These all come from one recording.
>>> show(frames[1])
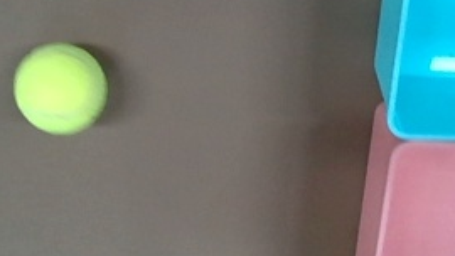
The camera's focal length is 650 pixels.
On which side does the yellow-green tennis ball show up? left
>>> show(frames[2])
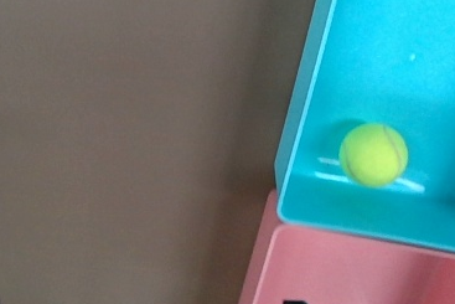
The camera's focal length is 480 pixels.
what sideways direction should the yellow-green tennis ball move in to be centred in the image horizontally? left
